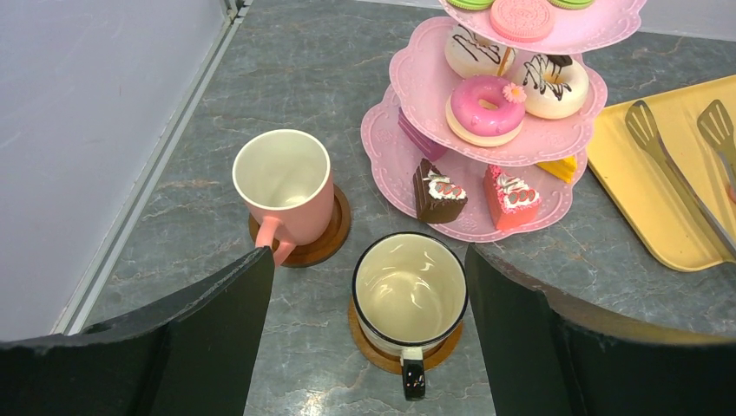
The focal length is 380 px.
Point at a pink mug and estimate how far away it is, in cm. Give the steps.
Location: (282, 171)
Endpoints: (268, 131), (307, 244)
Size in the image = √((307 - 268)² + (244 - 131)²) = 120 px
Real size ≈ 11.3 cm
Depth = focal length × real size / size in the image = 380 × 11.3 / 120 = 35.8 cm
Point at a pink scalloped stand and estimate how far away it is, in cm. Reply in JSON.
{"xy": [550, 139], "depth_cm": 33.5}
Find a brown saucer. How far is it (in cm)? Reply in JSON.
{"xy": [312, 253], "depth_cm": 38.5}
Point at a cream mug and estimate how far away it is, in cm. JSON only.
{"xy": [410, 290], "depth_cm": 36.6}
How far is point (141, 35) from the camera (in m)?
0.465
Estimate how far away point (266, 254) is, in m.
0.135
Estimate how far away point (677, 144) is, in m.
0.468
